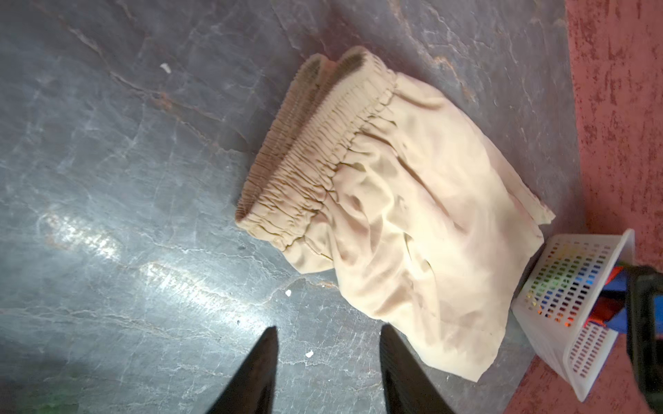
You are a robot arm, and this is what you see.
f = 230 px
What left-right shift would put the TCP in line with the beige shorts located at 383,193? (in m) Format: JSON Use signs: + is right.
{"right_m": 0.047}

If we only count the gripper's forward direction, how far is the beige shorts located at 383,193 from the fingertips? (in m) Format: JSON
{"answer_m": 0.113}

